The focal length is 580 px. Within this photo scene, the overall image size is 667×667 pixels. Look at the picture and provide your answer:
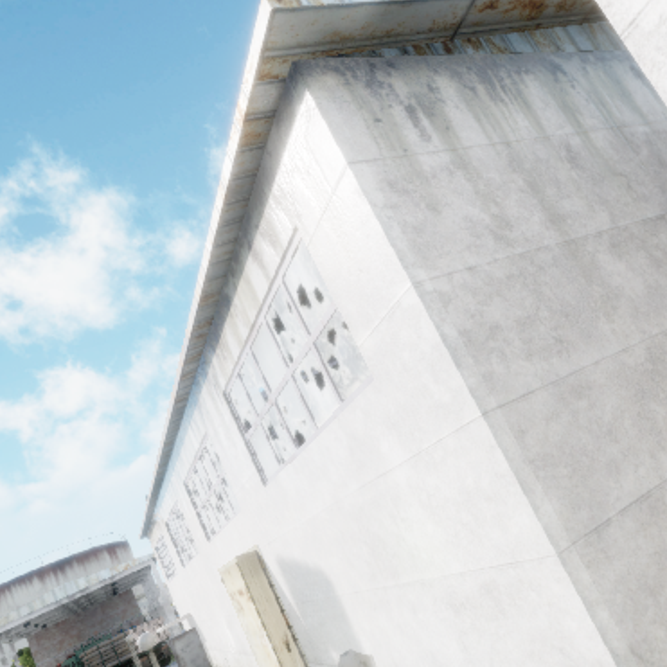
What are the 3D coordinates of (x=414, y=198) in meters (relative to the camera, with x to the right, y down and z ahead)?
(0.83, -1.33, 5.87)

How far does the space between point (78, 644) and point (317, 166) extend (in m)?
69.4

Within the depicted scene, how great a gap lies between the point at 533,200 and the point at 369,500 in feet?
13.7

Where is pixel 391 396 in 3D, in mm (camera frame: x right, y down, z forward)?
(644, 704, 6192)

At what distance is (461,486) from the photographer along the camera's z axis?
216 inches

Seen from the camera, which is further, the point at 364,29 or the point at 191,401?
the point at 191,401

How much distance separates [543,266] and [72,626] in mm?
69928

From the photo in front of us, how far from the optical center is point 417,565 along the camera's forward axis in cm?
667

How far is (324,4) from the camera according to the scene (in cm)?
574

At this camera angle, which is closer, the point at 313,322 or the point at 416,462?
the point at 416,462

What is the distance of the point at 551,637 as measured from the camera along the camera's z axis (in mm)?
4881

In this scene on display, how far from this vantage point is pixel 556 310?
5.85m

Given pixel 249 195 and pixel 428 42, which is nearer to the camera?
pixel 428 42

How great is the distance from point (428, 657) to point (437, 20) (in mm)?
7748

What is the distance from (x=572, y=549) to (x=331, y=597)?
602 cm

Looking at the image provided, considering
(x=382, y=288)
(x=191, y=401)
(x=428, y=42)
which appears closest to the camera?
(x=382, y=288)

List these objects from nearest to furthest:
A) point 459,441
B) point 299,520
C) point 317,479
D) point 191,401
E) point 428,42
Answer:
1. point 459,441
2. point 428,42
3. point 317,479
4. point 299,520
5. point 191,401

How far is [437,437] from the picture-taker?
5.63 meters

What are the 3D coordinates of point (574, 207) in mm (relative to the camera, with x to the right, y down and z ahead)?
(2838, -1449, 6698)

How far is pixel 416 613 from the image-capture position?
23.1ft

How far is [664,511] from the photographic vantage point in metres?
5.14

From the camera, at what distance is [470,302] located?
18.0 ft

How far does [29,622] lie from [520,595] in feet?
172
